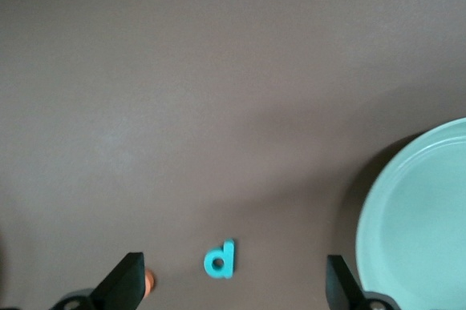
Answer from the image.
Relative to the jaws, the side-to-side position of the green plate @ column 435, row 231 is 0.162 meters right.
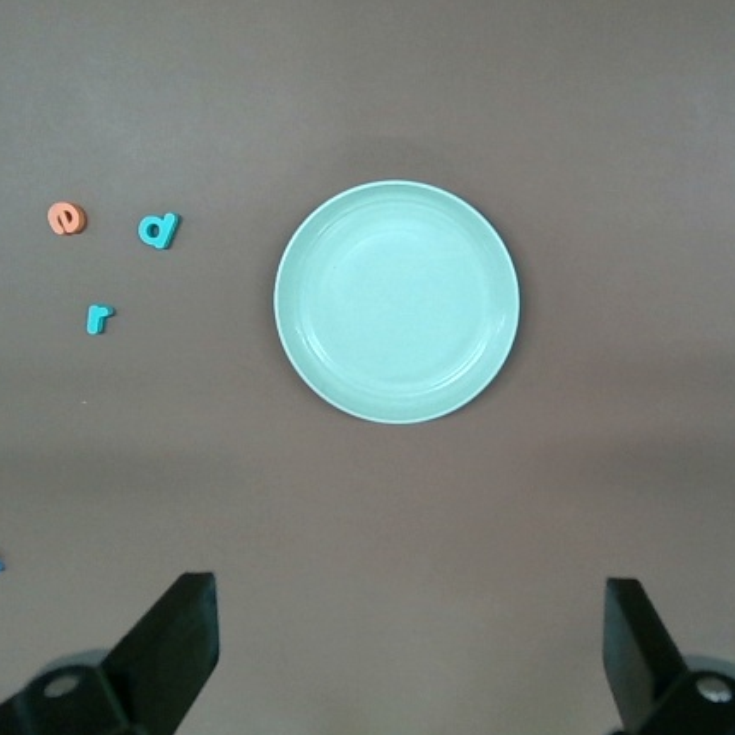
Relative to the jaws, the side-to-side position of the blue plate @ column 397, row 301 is 0.039 meters left.
